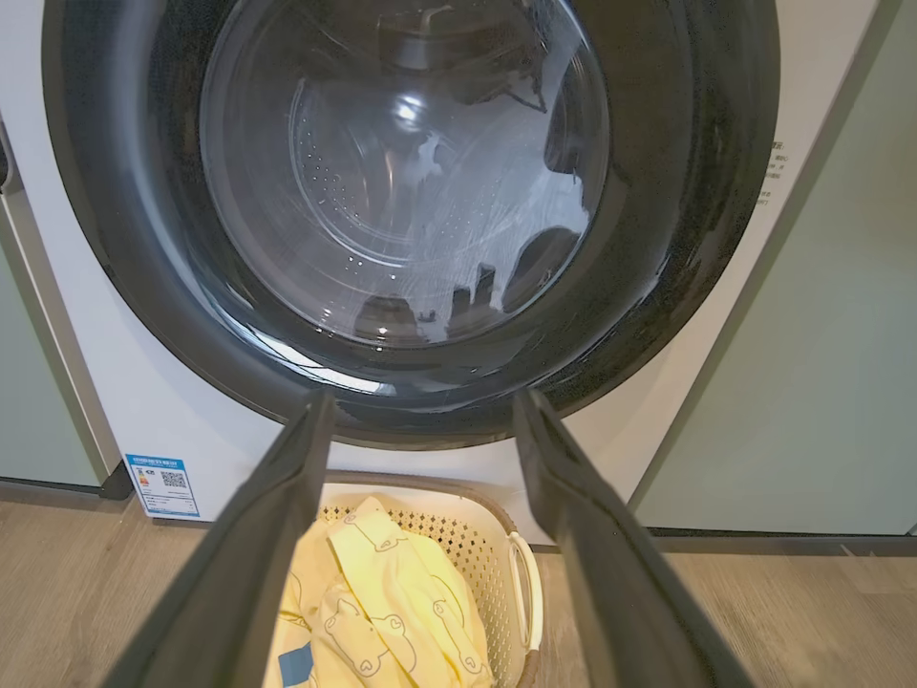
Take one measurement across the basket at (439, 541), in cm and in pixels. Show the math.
True size ≈ 23.3 cm
Edges: (368, 473), (541, 638)
Apparent size = √((541 − 368)² + (638 − 473)²) = 239 px
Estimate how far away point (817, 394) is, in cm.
45.9
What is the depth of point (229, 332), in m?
0.394
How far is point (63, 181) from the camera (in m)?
0.318
